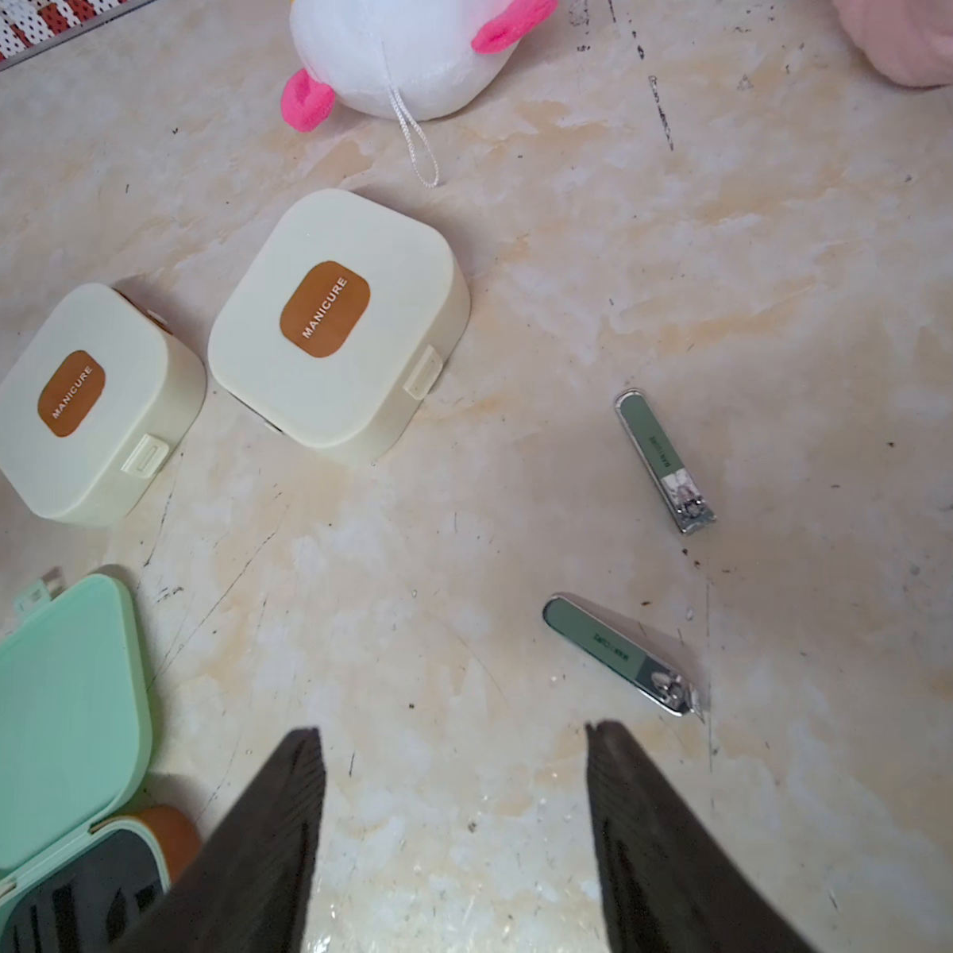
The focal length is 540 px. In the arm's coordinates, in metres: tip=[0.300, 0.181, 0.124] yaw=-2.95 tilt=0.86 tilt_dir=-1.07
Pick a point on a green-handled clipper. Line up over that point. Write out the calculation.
Green-handled clipper: at (615, 640)
Spot straight below the gripper: (550, 724)
Error right in the picture: about 0.026 m
Error up in the picture: about 0.028 m
Picture right, in the arm's axes = (cos(yaw), sin(yaw)) = (cos(-2.95), sin(-2.95)) = (-0.982, -0.190)
Picture up, in the arm's axes = (-sin(yaw), cos(yaw)) = (0.190, -0.982)
Move = error right * picture right + error up * picture up = 0.026 * (-0.982, -0.190) + 0.028 * (0.190, -0.982) = (-0.020, -0.032) m
Goal = tip + move = (0.300, 0.181) + (-0.020, -0.032) = (0.280, 0.149) m
Length of the move = sqrt((-0.020)^2 + (-0.032)^2) = 0.038 m
Lined up already (within 0.02 m)? 0.038 >= 0.02, so no
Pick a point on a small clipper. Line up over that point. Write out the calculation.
Small clipper: at (694, 514)
Spot straight below the gripper: (550, 724)
Error right in the picture: about 0.057 m
Error up in the picture: about 0.067 m
Picture right, in the arm's axes = (cos(yaw), sin(yaw)) = (cos(-2.95), sin(-2.95)) = (-0.982, -0.190)
Picture up, in the arm's axes = (-sin(yaw), cos(yaw)) = (0.190, -0.982)
Move = error right * picture right + error up * picture up = 0.057 * (-0.982, -0.190) + 0.067 * (0.190, -0.982) = (-0.043, -0.077) m
Goal = tip + move = (0.300, 0.181) + (-0.043, -0.077) = (0.257, 0.104) m
Length of the move = sqrt((-0.043)^2 + (-0.077)^2) = 0.088 m
Lined up already (within 0.02 m)? 0.088 >= 0.02, so no
